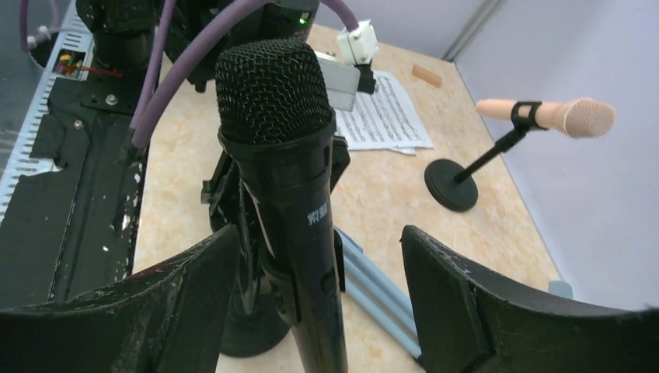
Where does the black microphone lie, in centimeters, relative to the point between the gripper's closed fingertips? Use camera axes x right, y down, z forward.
(-1.5, -4.2, -2.8)
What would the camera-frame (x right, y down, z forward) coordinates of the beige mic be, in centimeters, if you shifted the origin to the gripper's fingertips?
(30.6, -10.5, 24.9)
